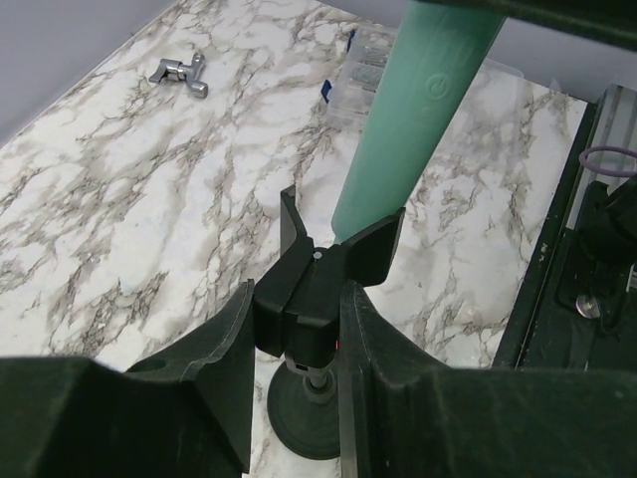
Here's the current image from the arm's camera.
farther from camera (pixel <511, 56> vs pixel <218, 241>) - pixel <511, 56>
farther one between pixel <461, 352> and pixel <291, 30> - pixel <291, 30>
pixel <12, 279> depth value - 45.8 cm
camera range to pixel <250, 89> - 60.3 cm
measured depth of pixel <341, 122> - 57.3 cm
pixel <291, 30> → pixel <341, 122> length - 22.9 cm
